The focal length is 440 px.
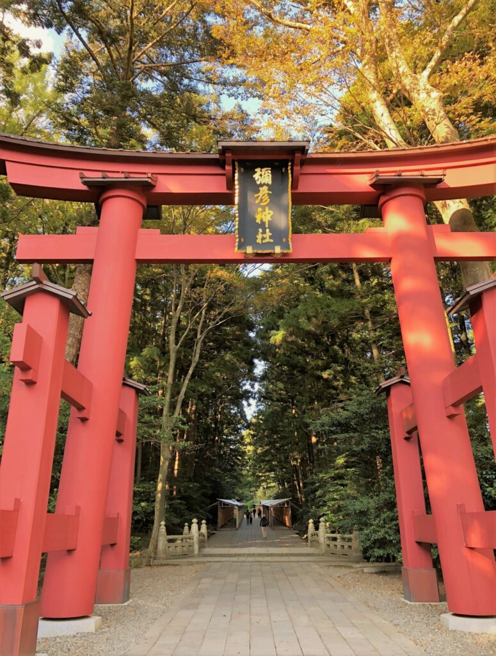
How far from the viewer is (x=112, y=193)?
20.4ft

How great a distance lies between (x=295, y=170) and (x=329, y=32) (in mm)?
3071

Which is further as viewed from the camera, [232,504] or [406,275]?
[232,504]

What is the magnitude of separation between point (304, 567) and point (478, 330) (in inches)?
329

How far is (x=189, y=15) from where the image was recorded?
1127 centimetres

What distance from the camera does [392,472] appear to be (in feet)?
30.2

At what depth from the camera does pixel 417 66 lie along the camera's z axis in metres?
9.65

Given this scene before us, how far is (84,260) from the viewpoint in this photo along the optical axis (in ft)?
20.0

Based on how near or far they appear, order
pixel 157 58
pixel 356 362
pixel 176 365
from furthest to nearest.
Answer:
pixel 176 365
pixel 356 362
pixel 157 58

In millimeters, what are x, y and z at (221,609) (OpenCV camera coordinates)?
(-363, 3795, 5871)

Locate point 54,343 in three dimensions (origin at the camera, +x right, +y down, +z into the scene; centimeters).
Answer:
(-184, 14, 413)

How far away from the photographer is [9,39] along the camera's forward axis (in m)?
10.3

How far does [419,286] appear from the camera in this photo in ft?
19.0

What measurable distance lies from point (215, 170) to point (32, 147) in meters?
2.57

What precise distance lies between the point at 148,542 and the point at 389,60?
1559 centimetres

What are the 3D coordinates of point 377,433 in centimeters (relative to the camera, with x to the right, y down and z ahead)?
(285, 231, 954)

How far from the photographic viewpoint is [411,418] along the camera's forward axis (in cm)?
617

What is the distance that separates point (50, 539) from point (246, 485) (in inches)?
1808

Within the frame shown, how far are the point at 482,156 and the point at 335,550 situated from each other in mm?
10899

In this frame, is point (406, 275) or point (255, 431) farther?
point (255, 431)

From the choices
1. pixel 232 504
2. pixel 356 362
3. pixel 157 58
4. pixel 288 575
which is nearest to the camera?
pixel 288 575

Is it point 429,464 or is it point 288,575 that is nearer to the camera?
point 429,464

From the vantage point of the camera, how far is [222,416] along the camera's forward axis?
25.6 metres
